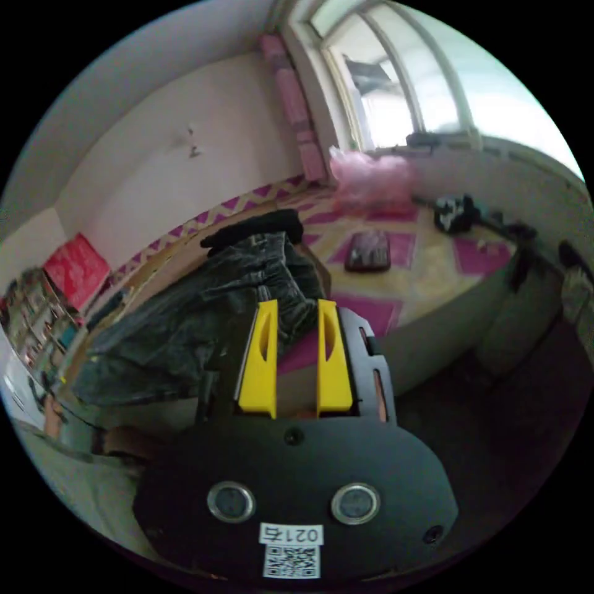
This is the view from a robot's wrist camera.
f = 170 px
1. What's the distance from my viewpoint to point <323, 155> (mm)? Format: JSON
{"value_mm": 1407}
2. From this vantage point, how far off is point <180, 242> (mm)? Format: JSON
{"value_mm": 1553}
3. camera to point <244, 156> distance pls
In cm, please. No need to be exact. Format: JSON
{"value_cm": 152}
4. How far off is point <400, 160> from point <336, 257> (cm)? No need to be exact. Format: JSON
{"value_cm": 60}
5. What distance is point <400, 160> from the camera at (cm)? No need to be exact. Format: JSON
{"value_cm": 53}
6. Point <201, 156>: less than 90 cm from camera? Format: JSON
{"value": false}
